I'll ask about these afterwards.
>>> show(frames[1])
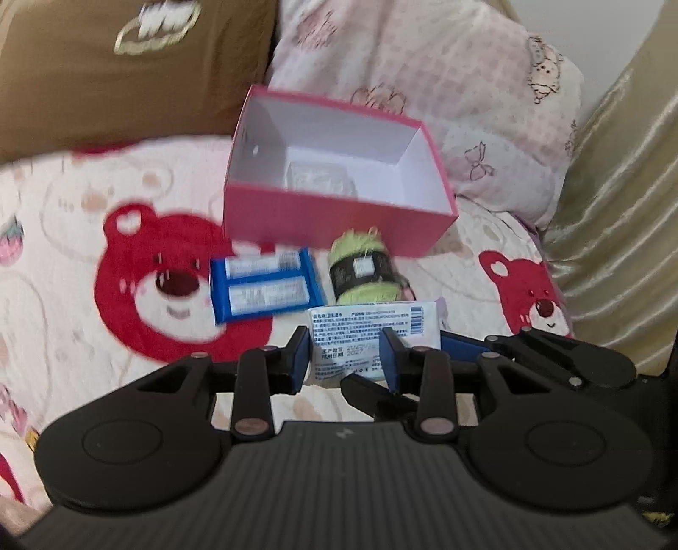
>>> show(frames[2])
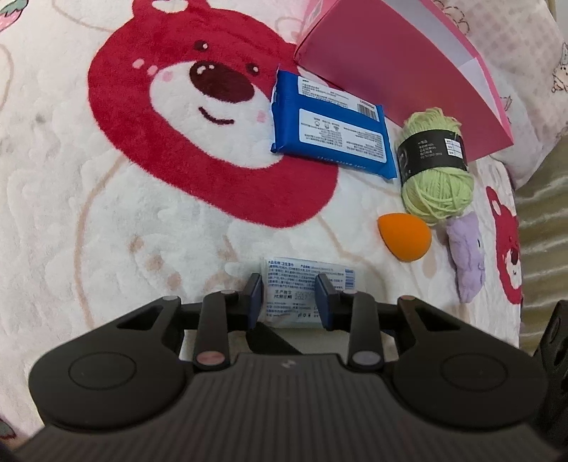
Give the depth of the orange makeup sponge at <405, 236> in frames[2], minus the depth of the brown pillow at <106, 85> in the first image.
-12.8 centimeters
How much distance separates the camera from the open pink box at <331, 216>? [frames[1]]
36.1 centimeters
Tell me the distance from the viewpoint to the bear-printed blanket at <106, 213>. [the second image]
12.4 centimeters
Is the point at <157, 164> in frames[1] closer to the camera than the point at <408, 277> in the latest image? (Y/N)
N
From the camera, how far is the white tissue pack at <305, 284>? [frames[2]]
15.2 centimeters
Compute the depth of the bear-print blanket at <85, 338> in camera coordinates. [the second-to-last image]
25.8 centimeters
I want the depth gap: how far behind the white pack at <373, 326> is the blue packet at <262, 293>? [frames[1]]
19.7 centimeters
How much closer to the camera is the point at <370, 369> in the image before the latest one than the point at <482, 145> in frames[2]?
11.8 centimeters
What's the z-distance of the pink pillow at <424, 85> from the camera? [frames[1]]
46.5 centimeters
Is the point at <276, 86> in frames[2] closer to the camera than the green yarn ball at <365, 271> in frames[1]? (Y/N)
Y
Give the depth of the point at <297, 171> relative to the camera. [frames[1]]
44.2 centimeters
